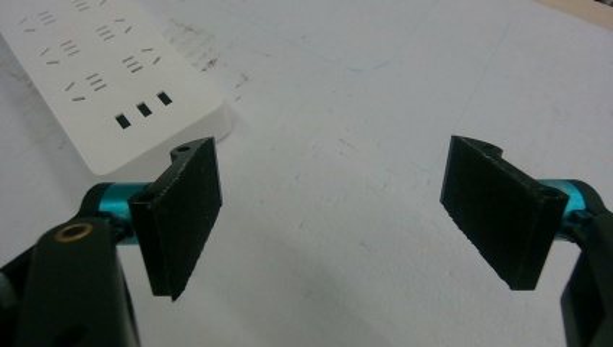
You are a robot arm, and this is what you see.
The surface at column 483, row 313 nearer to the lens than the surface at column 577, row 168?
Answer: yep
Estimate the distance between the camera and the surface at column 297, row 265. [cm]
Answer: about 18 cm
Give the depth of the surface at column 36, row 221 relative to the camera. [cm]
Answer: about 19 cm
